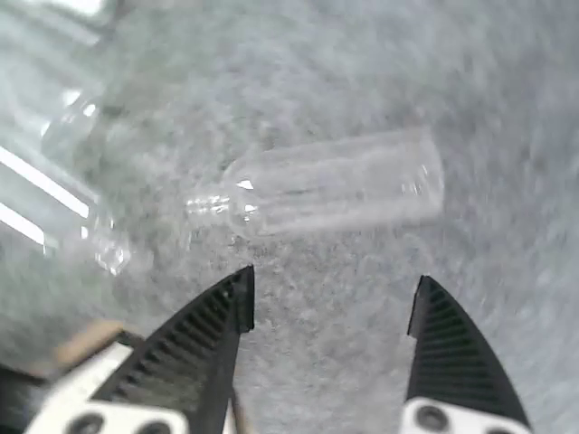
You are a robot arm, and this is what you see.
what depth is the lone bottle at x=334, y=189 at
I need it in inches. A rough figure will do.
8
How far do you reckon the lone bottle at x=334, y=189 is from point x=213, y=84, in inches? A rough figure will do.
3
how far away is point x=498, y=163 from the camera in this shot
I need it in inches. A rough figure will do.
8
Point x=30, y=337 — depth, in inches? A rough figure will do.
9
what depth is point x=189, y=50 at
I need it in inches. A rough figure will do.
8
